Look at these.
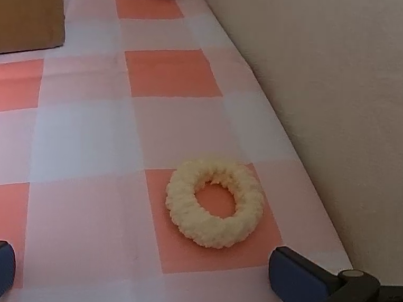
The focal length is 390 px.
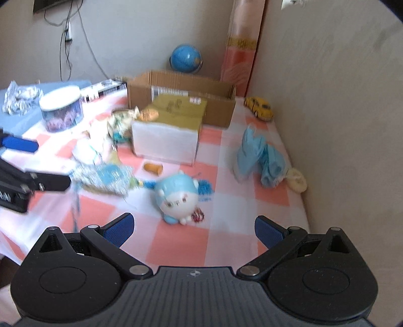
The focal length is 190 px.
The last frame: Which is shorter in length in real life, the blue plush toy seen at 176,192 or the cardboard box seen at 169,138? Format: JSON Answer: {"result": "blue plush toy"}
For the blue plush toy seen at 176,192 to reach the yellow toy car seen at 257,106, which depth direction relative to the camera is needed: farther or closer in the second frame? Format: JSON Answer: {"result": "farther"}
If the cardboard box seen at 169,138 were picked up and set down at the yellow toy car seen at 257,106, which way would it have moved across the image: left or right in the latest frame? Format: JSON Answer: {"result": "right"}
